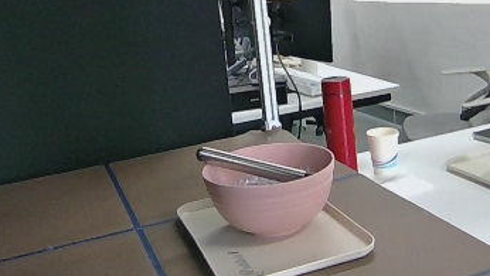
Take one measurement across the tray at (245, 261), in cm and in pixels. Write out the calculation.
True span ≈ 25.1 cm
Edge pixels: (198, 244), (373, 248)
Span in pixels = √((373 − 198)² + (248 − 244)²) = 175 px
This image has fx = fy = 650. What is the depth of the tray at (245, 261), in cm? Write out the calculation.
Depth = focal length × true span / span in pixels = 650 × 25.1 / 175 = 93.2 cm
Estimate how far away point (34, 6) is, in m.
1.33
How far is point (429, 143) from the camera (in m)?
1.61
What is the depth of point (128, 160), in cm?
141.6
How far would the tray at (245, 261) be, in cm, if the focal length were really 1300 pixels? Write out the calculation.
Depth = focal length × true span / span in pixels = 1300 × 25.1 / 175 = 186.5 cm
